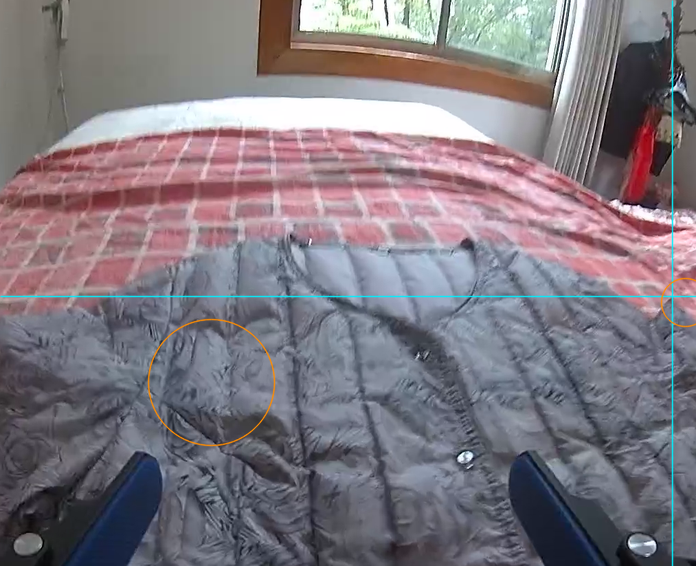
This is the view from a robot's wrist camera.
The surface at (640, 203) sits 77.6 inches from the camera.
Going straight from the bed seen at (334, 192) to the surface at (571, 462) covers 15.6 inches.
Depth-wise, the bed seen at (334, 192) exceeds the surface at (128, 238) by 4.4 inches.
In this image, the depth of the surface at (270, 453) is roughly 7.7 inches.
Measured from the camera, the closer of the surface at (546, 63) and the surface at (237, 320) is the surface at (237, 320).
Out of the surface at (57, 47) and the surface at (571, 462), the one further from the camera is the surface at (57, 47).
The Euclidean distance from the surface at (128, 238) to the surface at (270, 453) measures 11.8 inches.
